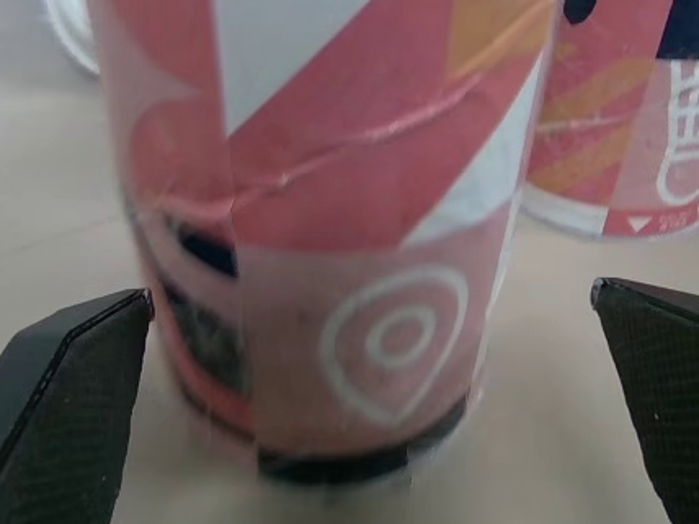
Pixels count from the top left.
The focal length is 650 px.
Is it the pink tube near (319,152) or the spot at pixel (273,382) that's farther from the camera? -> the spot at pixel (273,382)
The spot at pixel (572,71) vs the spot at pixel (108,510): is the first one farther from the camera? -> yes
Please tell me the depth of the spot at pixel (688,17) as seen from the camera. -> 14.4cm
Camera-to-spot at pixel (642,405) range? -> 9.0cm
